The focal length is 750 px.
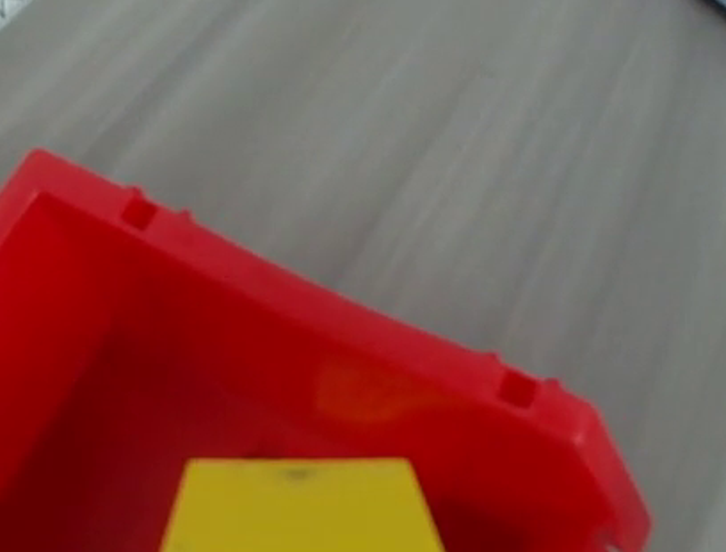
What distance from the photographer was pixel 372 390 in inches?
6.48

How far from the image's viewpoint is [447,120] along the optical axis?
272 mm

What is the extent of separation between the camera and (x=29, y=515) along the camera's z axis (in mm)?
197

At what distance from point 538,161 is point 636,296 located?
0.061 meters

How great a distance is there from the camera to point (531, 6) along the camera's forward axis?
302 millimetres

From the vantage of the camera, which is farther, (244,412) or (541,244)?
(541,244)

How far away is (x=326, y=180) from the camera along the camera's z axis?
0.257 m

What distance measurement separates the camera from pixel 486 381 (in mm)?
146

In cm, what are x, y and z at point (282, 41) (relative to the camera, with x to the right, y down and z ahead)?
(-3.1, -9.2, 28.4)

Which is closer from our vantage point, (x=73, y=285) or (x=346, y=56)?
(x=73, y=285)

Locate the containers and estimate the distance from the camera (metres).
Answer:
[77, 251], 0.179 metres

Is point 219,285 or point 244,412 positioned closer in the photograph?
point 219,285

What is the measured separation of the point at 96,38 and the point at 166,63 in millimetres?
36

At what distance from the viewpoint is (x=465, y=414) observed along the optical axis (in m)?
0.154

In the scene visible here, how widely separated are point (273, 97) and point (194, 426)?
0.414 feet

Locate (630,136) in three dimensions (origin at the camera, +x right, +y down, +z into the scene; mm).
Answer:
(106, -54, 275)

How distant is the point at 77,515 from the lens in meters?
0.199

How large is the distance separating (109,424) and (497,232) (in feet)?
0.463
